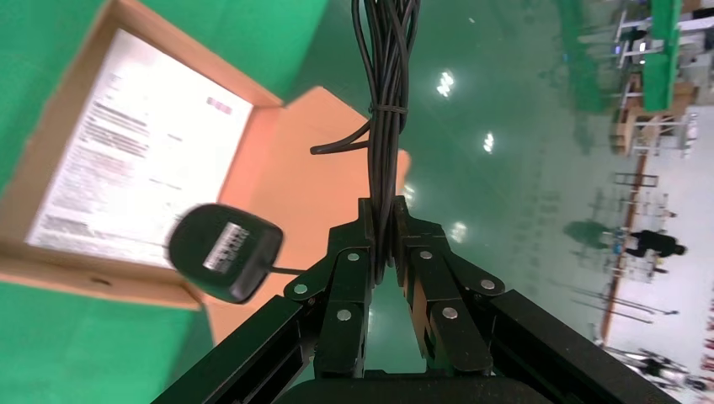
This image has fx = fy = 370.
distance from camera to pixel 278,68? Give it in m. 0.461
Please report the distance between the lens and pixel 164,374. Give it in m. 0.417
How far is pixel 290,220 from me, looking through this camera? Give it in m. 0.437
